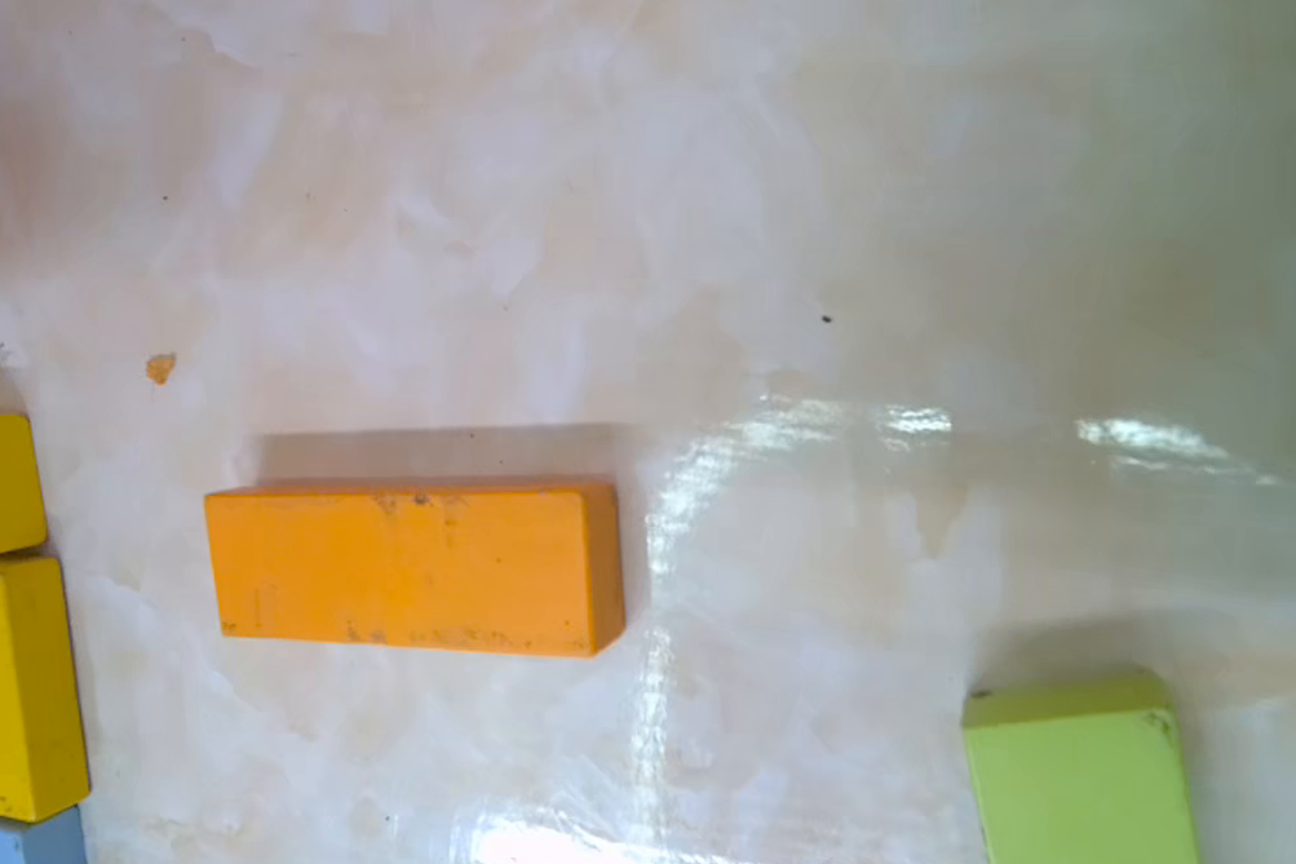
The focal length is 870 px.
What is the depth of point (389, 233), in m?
0.172
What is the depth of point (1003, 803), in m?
0.136
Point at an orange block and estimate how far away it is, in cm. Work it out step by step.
Pixel: (439, 566)
Edges: (415, 486), (415, 646)
Apparent size = 646 - 486 = 160 px
Actual size ≈ 2.9 cm
Distance = focal length · actual size / apparent size = 870 · 2.9 / 160 = 15.8 cm
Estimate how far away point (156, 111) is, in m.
0.187
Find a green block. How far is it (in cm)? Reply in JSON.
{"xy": [1078, 765], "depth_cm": 13.1}
